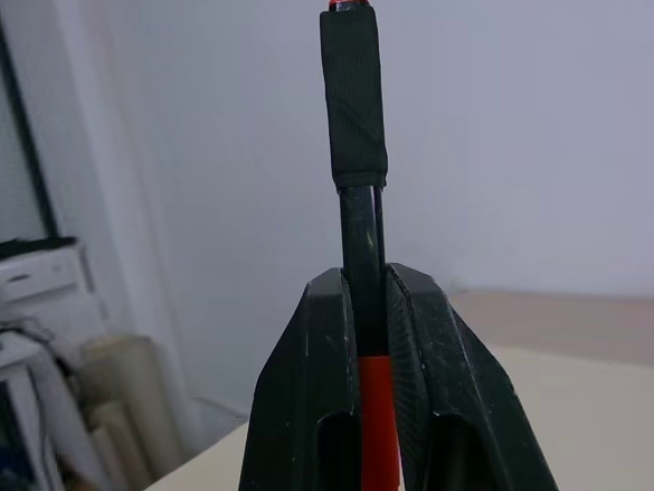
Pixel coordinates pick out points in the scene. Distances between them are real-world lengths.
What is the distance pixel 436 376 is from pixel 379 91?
0.061 meters

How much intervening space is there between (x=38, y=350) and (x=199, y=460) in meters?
0.709

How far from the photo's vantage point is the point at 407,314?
75mm

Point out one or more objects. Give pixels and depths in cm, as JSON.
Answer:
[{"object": "red marker", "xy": [360, 140], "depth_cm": 9.4}]

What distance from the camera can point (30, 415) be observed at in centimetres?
90.1

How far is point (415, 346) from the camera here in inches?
2.70

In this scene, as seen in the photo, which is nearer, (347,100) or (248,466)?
(248,466)

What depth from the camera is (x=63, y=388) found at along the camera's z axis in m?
0.988

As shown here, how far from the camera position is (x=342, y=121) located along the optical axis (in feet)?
0.310

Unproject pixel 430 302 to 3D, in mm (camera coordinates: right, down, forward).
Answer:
(18, 10, 78)

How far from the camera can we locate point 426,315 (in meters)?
0.074

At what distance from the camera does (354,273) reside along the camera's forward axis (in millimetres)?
93

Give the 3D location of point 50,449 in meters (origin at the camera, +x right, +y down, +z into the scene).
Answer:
(-0.607, 0.448, 0.959)

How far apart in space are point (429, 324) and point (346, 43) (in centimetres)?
6.3

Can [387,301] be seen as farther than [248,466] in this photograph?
Yes

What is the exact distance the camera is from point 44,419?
94.3cm

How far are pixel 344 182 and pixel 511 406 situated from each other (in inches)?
2.12
